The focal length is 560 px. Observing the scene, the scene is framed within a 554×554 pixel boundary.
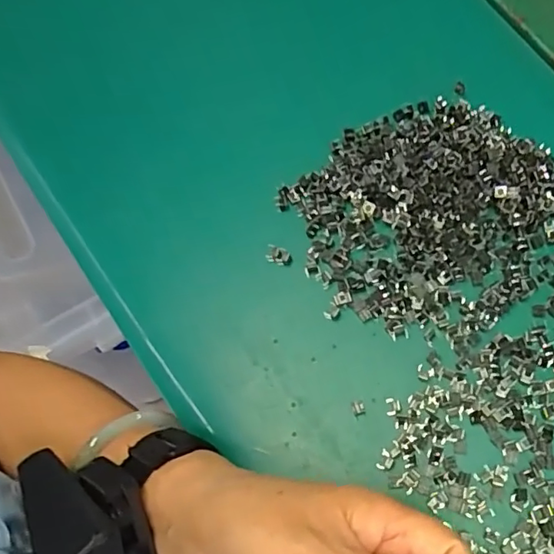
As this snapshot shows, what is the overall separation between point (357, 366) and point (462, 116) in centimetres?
16.3

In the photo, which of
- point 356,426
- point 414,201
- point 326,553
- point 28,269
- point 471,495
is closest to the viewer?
point 326,553

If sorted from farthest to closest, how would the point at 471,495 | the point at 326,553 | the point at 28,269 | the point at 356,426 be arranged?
the point at 28,269 > the point at 356,426 > the point at 471,495 > the point at 326,553

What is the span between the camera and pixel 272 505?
8.69 inches

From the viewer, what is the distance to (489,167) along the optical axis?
1.032 ft

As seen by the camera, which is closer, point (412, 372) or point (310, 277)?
point (412, 372)

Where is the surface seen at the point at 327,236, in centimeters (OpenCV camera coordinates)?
(3.2, -2.2, 32.5)

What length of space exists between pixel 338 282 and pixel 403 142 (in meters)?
0.092

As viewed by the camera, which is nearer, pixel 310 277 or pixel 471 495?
pixel 471 495

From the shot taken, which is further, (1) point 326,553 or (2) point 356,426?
(2) point 356,426

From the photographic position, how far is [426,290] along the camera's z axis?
300 millimetres

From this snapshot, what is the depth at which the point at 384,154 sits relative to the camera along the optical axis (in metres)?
0.328

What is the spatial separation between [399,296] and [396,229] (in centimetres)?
4.2

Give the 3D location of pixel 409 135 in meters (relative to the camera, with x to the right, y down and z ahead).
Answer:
(0.081, -0.082, 0.336)

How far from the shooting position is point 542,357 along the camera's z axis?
10.59 inches

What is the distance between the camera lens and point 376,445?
27.1 centimetres

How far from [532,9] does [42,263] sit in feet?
2.133

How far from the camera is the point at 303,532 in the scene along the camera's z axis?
0.688 ft

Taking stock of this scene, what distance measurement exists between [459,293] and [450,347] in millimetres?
31

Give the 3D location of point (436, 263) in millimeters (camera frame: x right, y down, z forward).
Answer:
(90, -7, 302)

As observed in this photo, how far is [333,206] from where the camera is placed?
0.331 meters

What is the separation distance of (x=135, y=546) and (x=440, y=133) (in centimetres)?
27.0

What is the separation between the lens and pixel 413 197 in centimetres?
31.6
